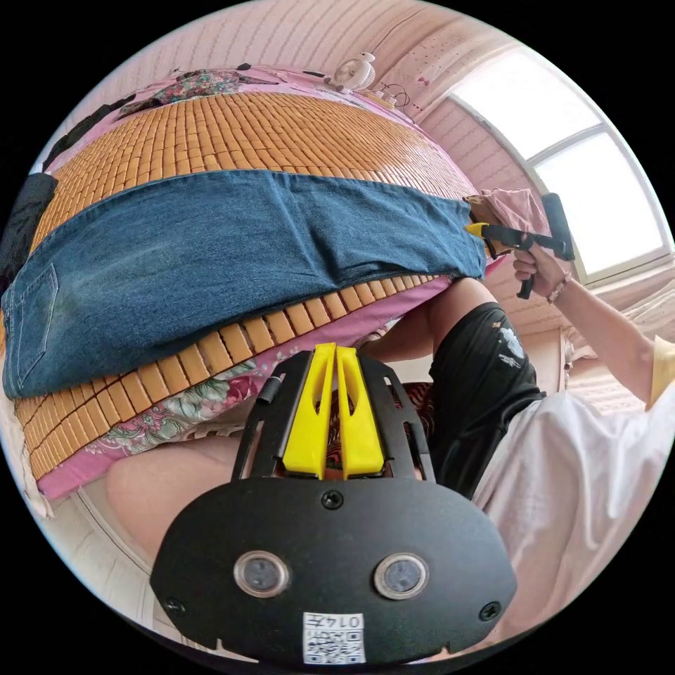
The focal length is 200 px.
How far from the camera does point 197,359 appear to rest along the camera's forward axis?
0.577 ft

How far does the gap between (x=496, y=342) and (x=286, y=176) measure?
0.468 metres

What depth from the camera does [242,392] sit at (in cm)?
21.5

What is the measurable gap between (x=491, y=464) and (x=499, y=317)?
0.977 feet

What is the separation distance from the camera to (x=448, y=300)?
436 millimetres

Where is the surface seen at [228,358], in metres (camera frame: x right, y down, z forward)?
(-0.119, 0.015, 0.192)

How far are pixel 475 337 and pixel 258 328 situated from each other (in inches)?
14.52

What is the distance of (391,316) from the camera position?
0.344 metres

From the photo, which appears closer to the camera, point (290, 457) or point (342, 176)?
point (290, 457)

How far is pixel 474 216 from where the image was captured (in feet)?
1.866

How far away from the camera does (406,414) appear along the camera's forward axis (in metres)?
0.078

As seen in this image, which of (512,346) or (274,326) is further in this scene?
(512,346)

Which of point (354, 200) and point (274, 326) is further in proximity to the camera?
point (354, 200)

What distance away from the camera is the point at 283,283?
0.214 m

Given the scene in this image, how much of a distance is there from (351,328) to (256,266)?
15.5 cm

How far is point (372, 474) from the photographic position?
0.061 metres

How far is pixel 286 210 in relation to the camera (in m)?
0.240

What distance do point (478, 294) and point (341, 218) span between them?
350mm

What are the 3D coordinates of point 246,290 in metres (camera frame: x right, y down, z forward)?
(-0.101, -0.058, 0.194)

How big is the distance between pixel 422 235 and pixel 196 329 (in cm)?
42.9

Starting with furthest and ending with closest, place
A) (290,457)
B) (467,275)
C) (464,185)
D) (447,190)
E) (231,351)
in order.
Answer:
(464,185) → (447,190) → (467,275) → (231,351) → (290,457)

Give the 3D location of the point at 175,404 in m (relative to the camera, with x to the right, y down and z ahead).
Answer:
(-0.183, 0.067, 0.168)

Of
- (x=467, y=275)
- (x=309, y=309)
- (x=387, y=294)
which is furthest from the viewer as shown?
(x=467, y=275)
